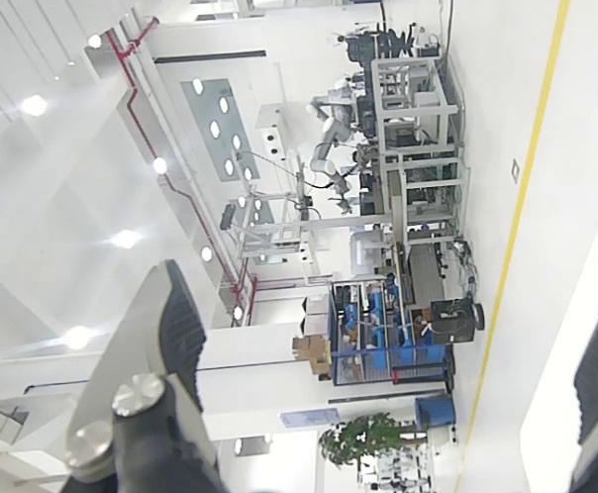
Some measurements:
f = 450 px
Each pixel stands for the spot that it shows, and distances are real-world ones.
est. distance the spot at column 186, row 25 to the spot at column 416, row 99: 3.52 m.
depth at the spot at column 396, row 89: 4.28 m.
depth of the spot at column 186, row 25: 6.00 m.
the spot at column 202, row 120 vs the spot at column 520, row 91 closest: The spot at column 520, row 91.
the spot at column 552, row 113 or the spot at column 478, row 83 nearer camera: The spot at column 552, row 113.
